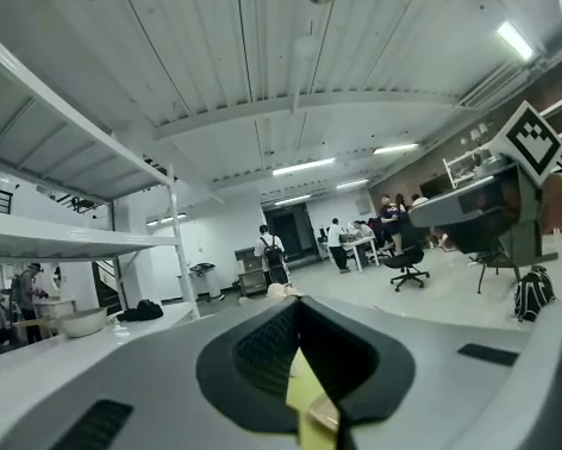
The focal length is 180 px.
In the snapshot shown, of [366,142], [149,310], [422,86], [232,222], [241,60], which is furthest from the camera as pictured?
[232,222]

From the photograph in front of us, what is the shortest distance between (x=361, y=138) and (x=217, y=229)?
4066 millimetres

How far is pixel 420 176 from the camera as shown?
4112 millimetres

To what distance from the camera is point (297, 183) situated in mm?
4620

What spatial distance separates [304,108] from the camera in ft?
6.063

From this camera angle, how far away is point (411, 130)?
10.451ft

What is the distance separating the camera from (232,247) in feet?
15.054

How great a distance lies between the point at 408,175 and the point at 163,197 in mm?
6723

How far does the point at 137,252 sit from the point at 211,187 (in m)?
2.871

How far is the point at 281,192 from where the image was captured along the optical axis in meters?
4.713

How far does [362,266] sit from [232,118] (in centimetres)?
436.5

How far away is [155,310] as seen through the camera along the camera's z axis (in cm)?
78.5

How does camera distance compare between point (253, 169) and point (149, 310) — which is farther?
point (253, 169)

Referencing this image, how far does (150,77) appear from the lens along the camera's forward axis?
3.630 ft

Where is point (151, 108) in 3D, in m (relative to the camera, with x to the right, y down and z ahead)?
(-1.387, -1.193, 1.453)

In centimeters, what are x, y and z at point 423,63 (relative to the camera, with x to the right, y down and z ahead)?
(180.2, -204.0, 136.3)

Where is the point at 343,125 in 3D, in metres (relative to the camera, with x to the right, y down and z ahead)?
(1.064, -1.703, 2.697)

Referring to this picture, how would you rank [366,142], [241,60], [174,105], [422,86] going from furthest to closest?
[366,142] > [422,86] > [174,105] > [241,60]

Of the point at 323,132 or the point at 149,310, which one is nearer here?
the point at 149,310

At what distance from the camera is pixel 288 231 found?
16.070 feet

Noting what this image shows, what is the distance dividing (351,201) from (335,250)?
1.590m

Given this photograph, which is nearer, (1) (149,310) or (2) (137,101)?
(1) (149,310)

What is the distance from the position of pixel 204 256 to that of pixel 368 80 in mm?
4960
